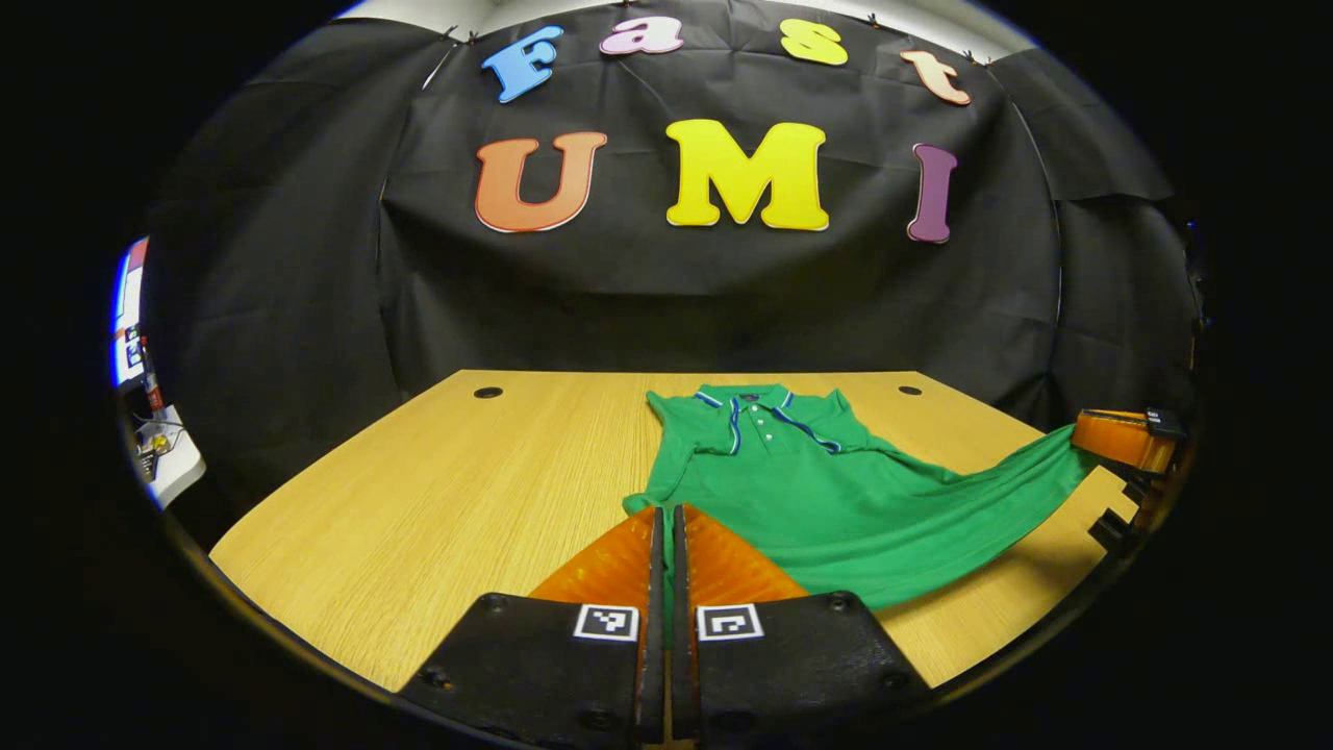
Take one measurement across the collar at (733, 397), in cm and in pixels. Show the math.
True span ≈ 16.4 cm
Opposite edges: (696, 397), (793, 397)
Span in pixels = 793 - 696 = 97 px
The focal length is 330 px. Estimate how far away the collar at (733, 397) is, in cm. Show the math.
Distance from the camera = focal length · true span / span in pixels = 330 · 16.4 / 97 = 55.8 cm
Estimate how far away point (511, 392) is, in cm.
57.7
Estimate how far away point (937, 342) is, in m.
0.670
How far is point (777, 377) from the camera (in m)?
0.663
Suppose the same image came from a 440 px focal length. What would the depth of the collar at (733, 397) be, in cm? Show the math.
Distance from the camera = focal length · true span / span in pixels = 440 · 16.4 / 97 = 74.4 cm
